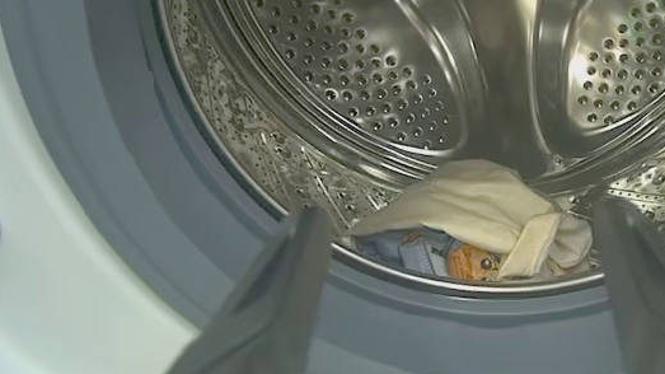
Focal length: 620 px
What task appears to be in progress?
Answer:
Loading or unloading laundry.
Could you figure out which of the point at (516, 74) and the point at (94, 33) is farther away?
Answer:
The point at (516, 74) is the more distant one.
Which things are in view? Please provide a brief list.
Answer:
Washing machine drum, grey door seal, fabric items, gripper fingers.
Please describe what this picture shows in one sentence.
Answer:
The picture shows a view into the metal drum of a front-loading washing machine, with a few pieces of fabric at the bottom and two dark gripper fingers in the foreground.
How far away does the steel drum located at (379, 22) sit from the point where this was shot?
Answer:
The steel drum located at (379, 22) sits about 54.8 centimeters away.
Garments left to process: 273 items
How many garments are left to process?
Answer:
There are 273 garments left to process.
